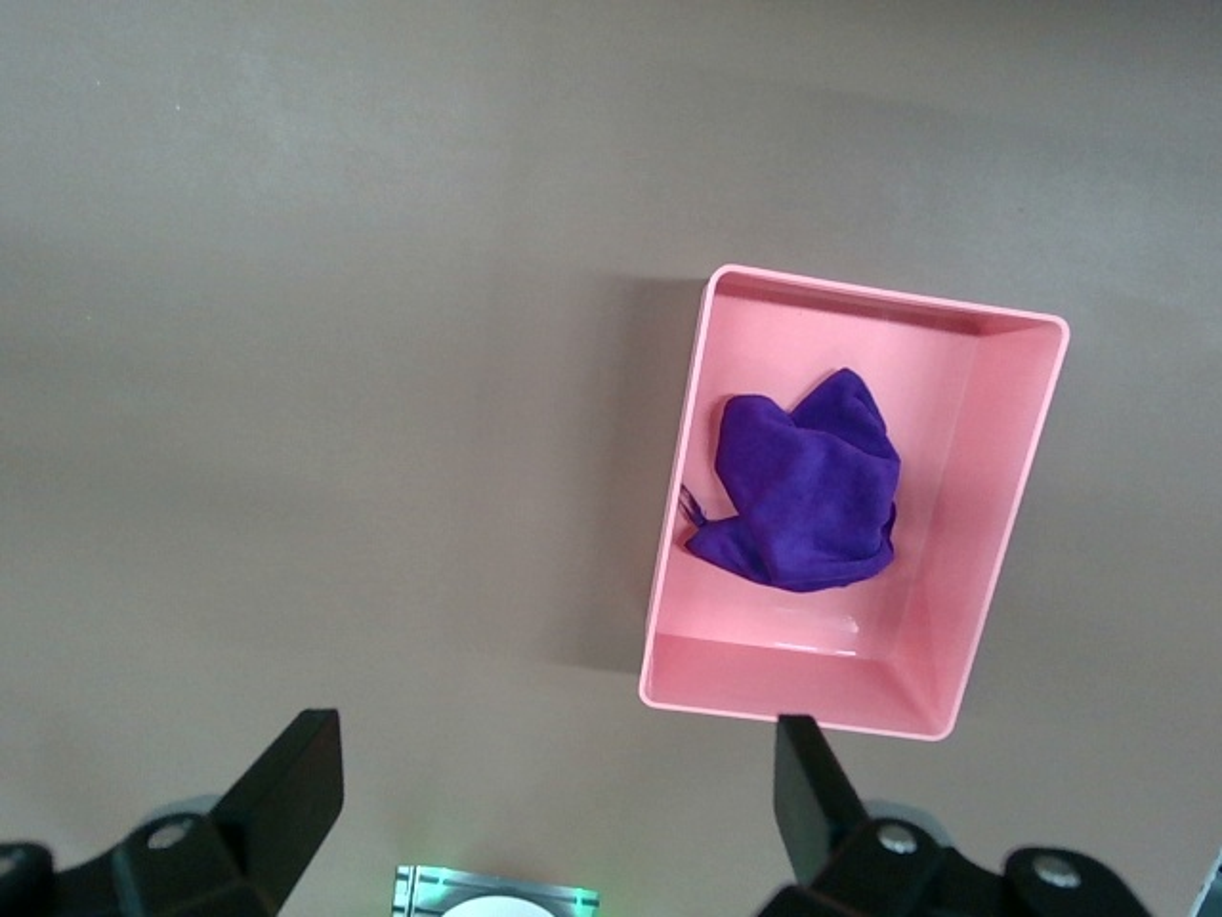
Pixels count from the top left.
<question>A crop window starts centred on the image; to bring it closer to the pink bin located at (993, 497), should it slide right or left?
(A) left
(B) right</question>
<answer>B</answer>
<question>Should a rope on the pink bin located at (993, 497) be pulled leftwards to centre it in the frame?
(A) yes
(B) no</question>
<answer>A</answer>
